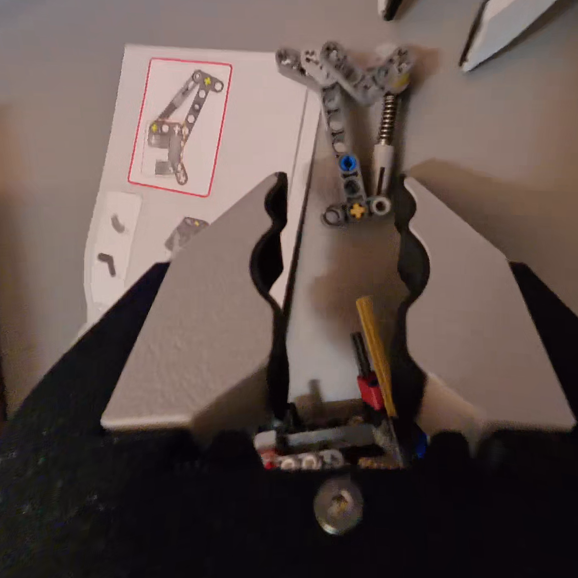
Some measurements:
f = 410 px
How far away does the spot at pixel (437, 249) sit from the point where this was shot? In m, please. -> About 0.094m
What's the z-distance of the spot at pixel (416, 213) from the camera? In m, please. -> About 0.106m
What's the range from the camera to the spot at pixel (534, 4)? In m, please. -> About 0.097m
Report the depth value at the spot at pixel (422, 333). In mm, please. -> About 77mm
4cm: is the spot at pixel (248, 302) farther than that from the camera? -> Yes
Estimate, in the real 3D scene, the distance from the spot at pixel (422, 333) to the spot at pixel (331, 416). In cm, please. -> About 10.7cm
